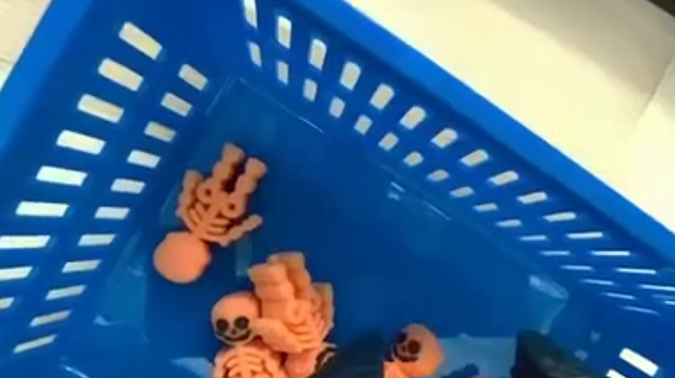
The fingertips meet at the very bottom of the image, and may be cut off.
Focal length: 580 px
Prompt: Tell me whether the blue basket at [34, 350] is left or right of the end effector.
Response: Left.

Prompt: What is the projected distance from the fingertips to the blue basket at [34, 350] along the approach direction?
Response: Approximately 21 millimeters.

